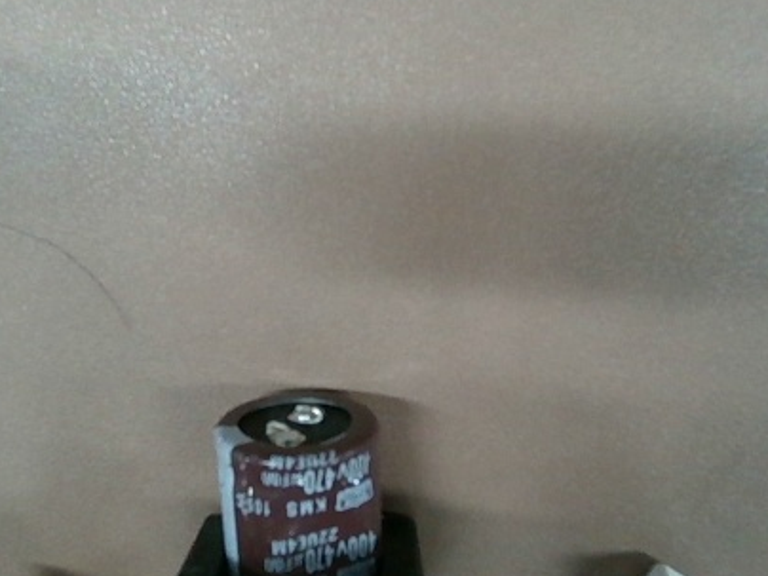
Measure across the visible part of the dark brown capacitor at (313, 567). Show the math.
Real span ≈ 2.6 cm
Edge pixels: (233, 571), (378, 564)
Span in pixels = sqrt((378 - 233)^2 + (571 - 564)^2) = 145 px
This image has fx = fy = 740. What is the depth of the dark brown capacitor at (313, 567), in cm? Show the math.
Depth = focal length * real span / span in pixels = 740 * 2.6 / 145 = 13.3 cm
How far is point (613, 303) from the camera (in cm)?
13.8
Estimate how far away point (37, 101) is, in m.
0.14
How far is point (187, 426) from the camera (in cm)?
15.4
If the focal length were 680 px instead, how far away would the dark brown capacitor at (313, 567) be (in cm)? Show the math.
Depth = focal length * real span / span in pixels = 680 * 2.6 / 145 = 12.2 cm
